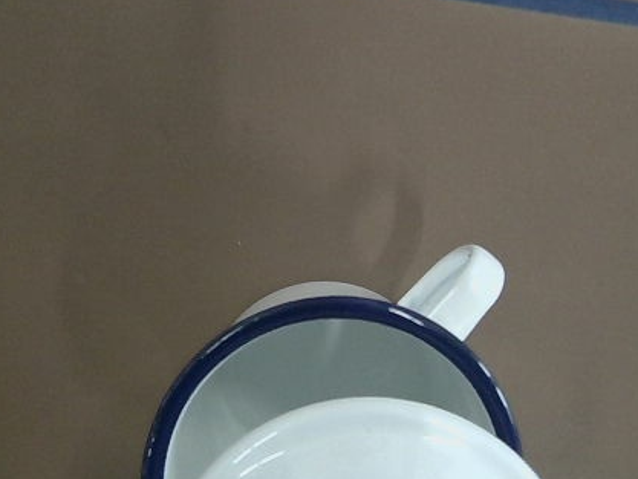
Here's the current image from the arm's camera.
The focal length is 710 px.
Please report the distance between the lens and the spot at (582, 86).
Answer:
~295 mm
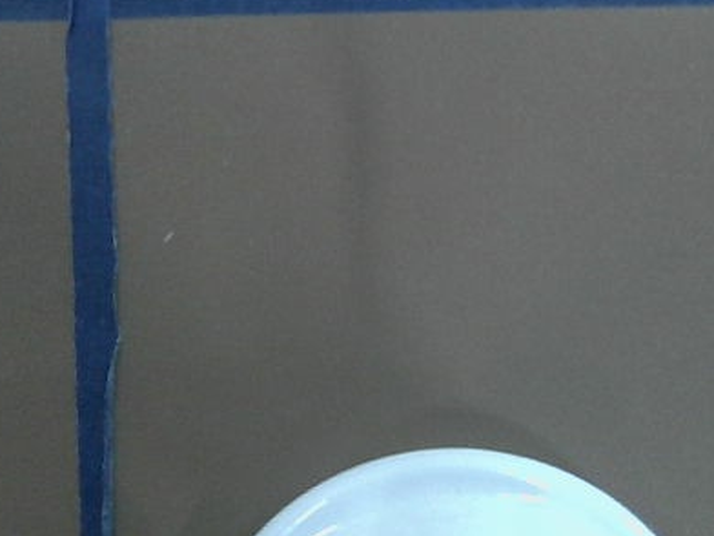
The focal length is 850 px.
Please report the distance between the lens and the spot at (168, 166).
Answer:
~182 mm
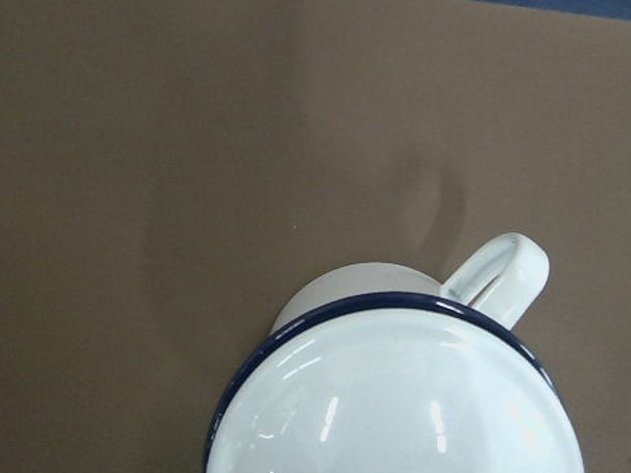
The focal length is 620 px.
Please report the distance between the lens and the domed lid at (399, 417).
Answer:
~164 mm
